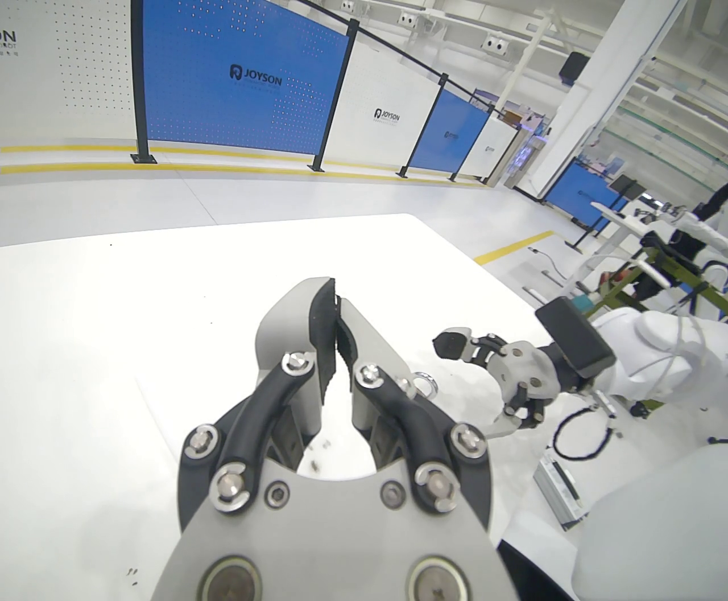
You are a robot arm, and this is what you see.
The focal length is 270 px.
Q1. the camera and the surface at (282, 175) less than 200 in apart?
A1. yes

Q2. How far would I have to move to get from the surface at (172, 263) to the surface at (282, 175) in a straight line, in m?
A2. 2.09 m

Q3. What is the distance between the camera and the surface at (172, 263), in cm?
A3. 39 cm

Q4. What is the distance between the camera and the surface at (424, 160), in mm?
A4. 3676 mm

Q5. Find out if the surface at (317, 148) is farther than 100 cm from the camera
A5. yes

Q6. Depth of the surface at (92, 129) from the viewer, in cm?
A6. 146 cm

